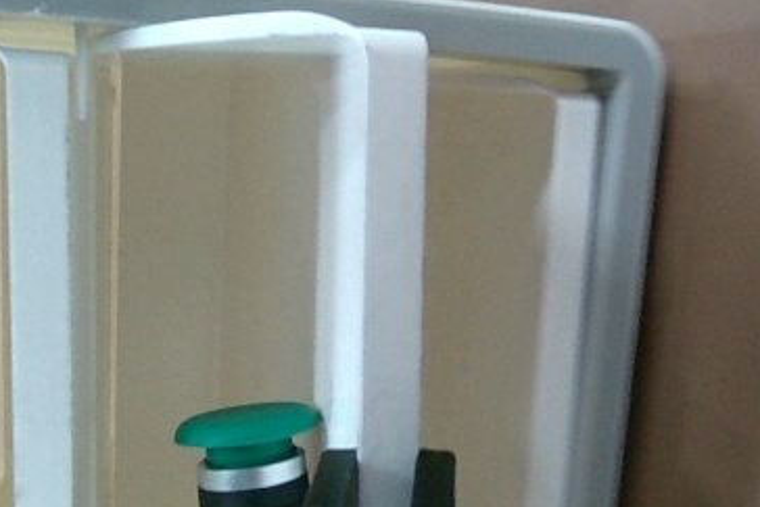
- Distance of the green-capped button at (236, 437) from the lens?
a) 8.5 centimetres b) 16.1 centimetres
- b)
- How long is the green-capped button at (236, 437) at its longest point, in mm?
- 26 millimetres
